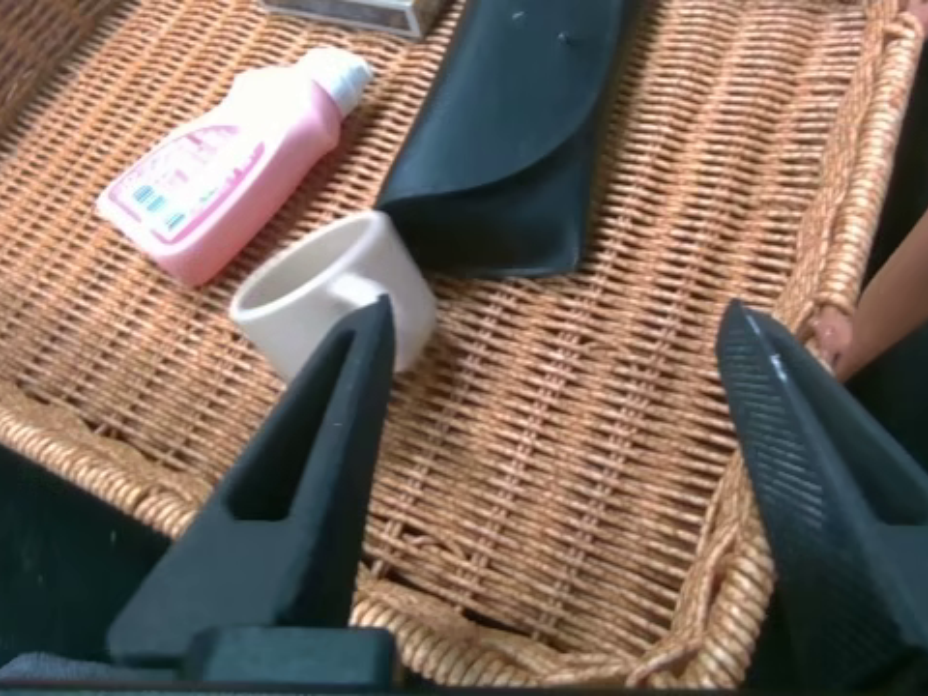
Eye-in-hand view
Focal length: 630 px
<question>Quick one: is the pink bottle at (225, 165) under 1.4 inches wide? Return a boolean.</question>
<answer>false</answer>
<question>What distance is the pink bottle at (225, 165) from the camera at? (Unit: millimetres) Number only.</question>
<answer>240</answer>
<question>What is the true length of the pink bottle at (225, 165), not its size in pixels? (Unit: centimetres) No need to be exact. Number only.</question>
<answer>11</answer>
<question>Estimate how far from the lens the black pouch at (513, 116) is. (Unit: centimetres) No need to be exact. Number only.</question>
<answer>21</answer>
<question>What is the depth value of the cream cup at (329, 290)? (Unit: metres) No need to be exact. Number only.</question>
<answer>0.18</answer>
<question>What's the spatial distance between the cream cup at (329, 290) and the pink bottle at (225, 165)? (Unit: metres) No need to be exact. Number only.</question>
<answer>0.10</answer>
